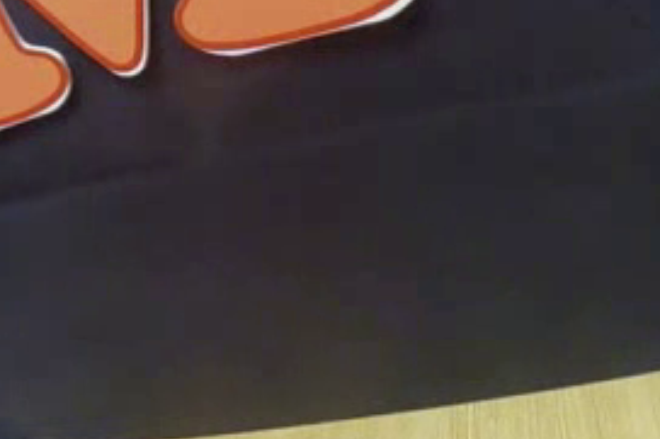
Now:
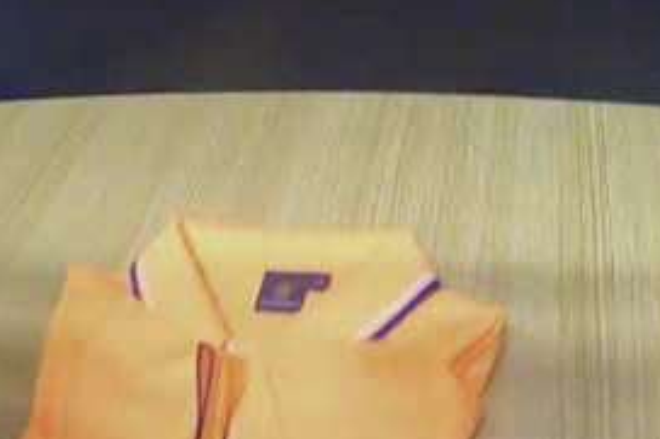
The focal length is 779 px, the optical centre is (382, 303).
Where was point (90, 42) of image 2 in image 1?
[86, 403]
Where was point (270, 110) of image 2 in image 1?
out of view
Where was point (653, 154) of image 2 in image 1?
[516, 433]
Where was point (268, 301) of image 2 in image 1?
out of view
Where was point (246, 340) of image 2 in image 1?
out of view
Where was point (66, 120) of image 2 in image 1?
out of view
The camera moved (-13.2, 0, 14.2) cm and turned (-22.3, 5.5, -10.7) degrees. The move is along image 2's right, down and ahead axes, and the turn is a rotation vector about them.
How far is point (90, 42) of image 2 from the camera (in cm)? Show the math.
Match in image 1: (86, 403)
Lens distortion: too large to triangulate
Estimated depth ≈ 54.8 cm
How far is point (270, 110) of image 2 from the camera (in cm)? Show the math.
Match in image 1: out of view, so can't triangulate
Estimated depth ≈ 57.2 cm
